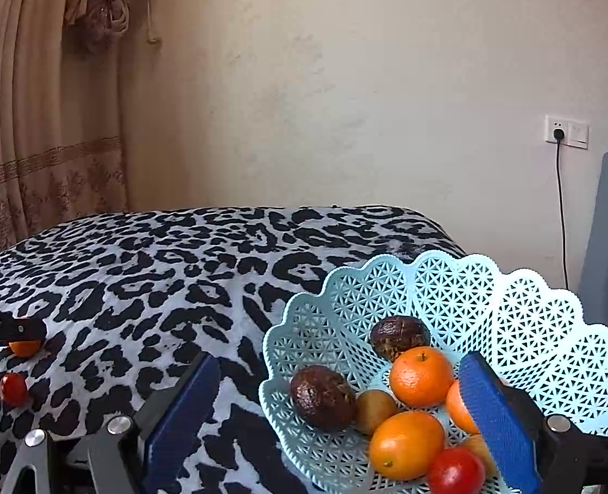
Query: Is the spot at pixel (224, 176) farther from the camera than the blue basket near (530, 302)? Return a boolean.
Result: True
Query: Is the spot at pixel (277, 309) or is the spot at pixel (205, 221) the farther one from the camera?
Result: The spot at pixel (205, 221)
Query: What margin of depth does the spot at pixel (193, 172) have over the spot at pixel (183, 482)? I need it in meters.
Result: 0.968 m
